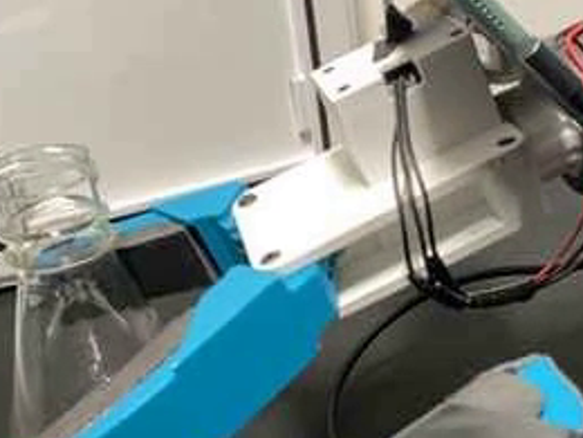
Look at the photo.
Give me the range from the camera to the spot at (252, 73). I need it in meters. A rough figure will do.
The depth is 0.60 m.
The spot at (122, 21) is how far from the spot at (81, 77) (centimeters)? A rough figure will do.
approx 4 cm
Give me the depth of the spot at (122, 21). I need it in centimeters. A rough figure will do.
The camera is 57 cm from the spot at (122, 21).
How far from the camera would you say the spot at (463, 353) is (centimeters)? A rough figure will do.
About 44 cm.
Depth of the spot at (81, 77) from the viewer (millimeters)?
The spot at (81, 77) sits about 566 mm away.
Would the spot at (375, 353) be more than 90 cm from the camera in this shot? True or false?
False.
